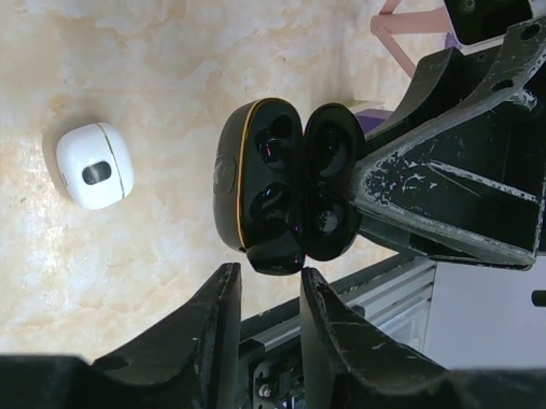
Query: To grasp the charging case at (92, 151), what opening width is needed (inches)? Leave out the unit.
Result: 1.7
